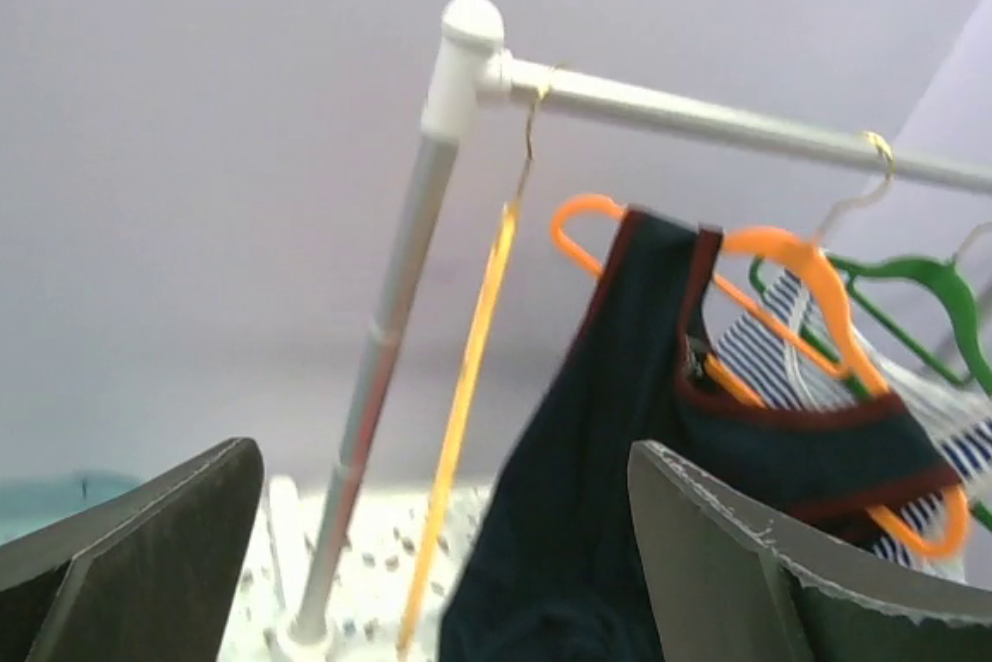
1. By how much, and which way, is the metal hook @ (875, 140) off to the side of the gripper? Reply in plain English.
I'd say 10.7 inches right.
2. depth of the metal hook @ (875, 140)
Reply in plain English.
17.2 inches from the camera.
